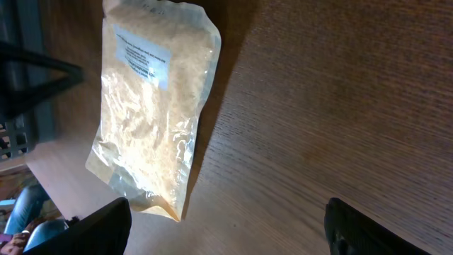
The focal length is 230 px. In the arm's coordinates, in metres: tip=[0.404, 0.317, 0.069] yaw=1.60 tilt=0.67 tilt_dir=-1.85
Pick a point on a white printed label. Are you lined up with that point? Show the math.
White printed label: pixel (146, 57)
Spot straight below the gripper: (293, 157)
Offset right in the image ≈ -0.121 m
Offset up in the image ≈ 0.067 m
Image right, in the arm's axes = (cos(yaw), sin(yaw)) = (cos(1.60), sin(1.60)) = (-0.029, 1.000)
Image up, in the arm's axes = (-sin(yaw), cos(yaw)) = (-1.000, -0.029)
Move = offset right * image right + offset up * image up = -0.121 * (-0.029, 1.000) + 0.067 * (-1.000, -0.029) = (-0.063, -0.123) m
Goal = tip + move = (0.404, 0.317) + (-0.063, -0.123) = (0.341, 0.194) m
Distance to move = sqrt((-0.063)^2 + (-0.123)^2) = 0.138 m
Lined up (within 0.02 m)? 0.138 >= 0.02, so no
